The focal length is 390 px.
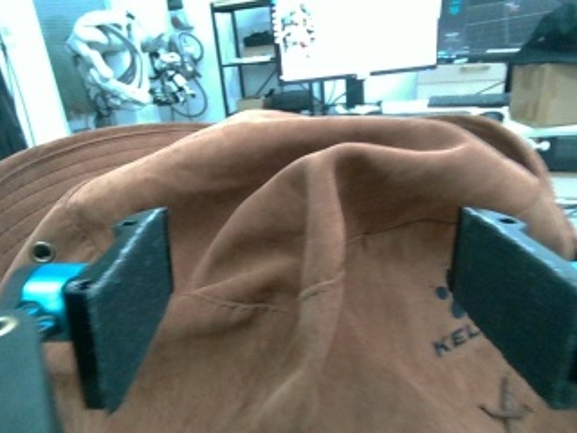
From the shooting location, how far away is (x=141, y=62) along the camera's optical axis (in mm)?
2642

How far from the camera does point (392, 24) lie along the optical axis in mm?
1459

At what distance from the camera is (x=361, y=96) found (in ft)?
5.45

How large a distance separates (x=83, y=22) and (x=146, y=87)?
1.732ft

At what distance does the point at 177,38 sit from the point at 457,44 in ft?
7.43

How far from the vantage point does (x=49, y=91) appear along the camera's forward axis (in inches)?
80.52

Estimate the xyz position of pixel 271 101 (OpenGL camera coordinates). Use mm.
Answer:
(-136, 881, -3010)

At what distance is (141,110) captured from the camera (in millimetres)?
2722

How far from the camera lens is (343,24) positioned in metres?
1.48

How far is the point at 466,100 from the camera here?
1539mm

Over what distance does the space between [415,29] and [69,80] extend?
7.331 ft

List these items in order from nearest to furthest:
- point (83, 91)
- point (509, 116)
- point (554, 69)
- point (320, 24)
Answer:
point (554, 69) → point (509, 116) → point (320, 24) → point (83, 91)

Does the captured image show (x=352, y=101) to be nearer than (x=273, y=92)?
Yes

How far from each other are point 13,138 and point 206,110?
2101mm

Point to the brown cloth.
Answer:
(312,271)

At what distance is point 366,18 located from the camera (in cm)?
146.1

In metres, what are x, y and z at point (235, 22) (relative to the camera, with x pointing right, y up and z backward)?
(-0.417, 1.509, -3.020)

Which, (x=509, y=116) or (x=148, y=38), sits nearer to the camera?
(x=509, y=116)
